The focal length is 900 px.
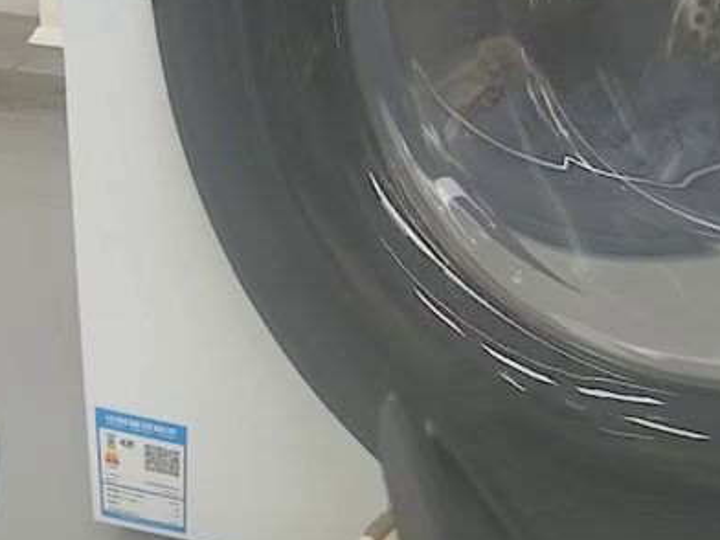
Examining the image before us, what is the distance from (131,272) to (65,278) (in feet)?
1.570

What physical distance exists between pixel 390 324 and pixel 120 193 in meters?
0.173

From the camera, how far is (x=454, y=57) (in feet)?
1.510

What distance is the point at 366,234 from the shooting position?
18.75 inches

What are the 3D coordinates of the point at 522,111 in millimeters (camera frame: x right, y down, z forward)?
(80, -79, 471)

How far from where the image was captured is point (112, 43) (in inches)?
18.26

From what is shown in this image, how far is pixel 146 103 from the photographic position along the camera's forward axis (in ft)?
1.571

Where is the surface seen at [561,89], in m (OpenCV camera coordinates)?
(0.097, -0.088, 0.464)

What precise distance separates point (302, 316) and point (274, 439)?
12.8 centimetres

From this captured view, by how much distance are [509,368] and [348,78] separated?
17.7 centimetres

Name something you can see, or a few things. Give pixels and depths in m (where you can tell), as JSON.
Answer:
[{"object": "door", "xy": [693, 539]}, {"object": "blue sticker", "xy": [140, 471], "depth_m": 0.625}]

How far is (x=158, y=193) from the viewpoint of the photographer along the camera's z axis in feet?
1.666

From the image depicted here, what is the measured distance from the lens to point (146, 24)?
45.5 cm

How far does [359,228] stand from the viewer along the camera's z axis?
0.475 meters

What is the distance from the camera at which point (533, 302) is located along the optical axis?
1.674ft
